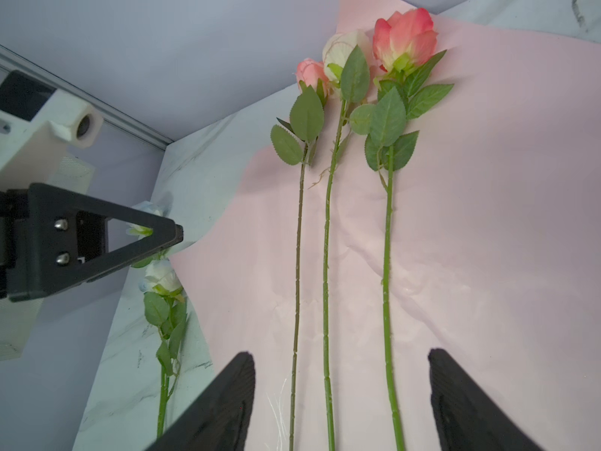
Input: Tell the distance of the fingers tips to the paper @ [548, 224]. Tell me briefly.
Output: Looks like 0.205 m.
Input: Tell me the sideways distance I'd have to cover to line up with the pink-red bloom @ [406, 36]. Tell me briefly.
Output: Maybe 0.075 m right.
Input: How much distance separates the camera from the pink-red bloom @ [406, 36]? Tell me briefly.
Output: It's roughly 0.262 m from the lens.
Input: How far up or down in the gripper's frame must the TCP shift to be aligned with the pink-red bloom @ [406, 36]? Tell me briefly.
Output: You'd move 0.127 m up.
